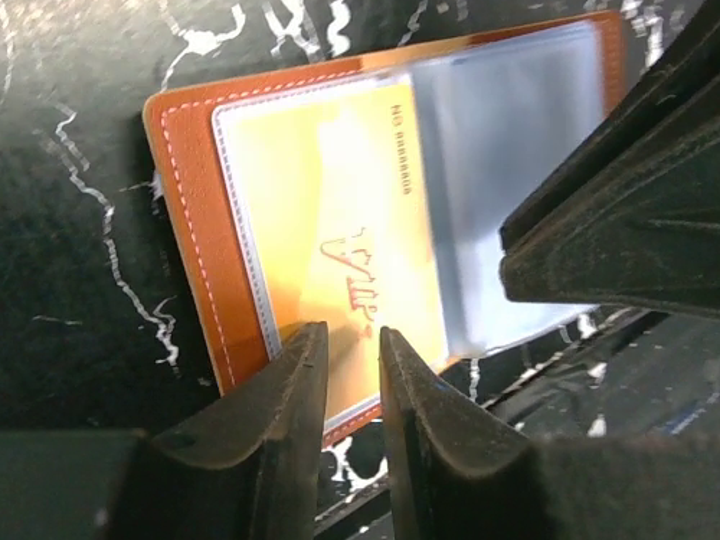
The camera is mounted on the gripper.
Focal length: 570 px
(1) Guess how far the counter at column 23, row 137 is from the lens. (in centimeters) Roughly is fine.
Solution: Depth: 12 centimeters.
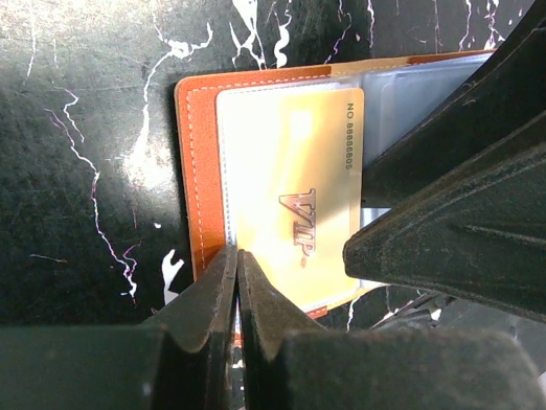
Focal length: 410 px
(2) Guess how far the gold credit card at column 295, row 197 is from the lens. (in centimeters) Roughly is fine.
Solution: Depth: 15 centimeters.
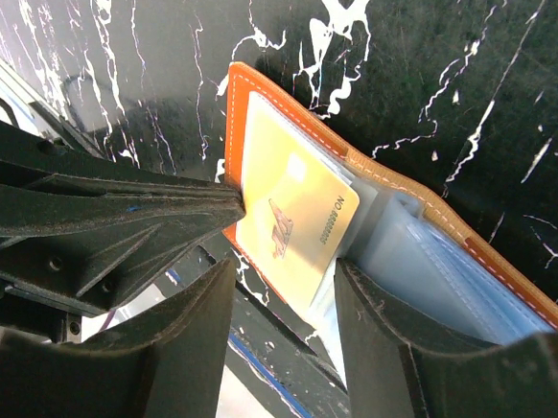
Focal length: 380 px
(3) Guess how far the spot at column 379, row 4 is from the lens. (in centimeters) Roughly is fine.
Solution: Depth: 10 centimeters.
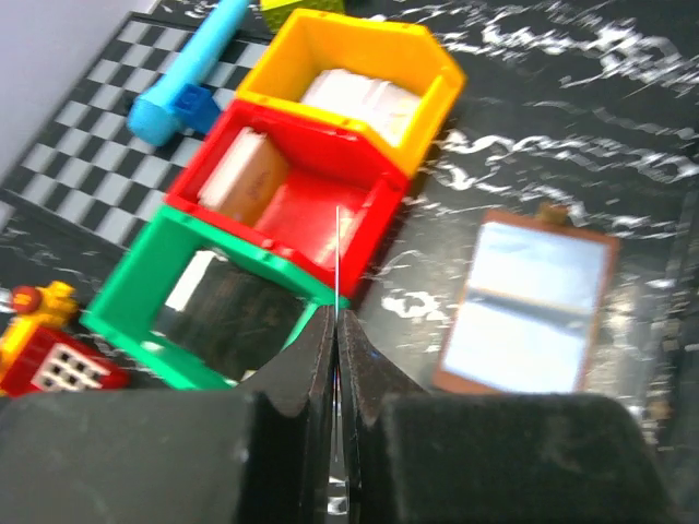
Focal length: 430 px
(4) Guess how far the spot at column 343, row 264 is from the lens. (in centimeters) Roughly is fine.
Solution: Depth: 35 centimeters.
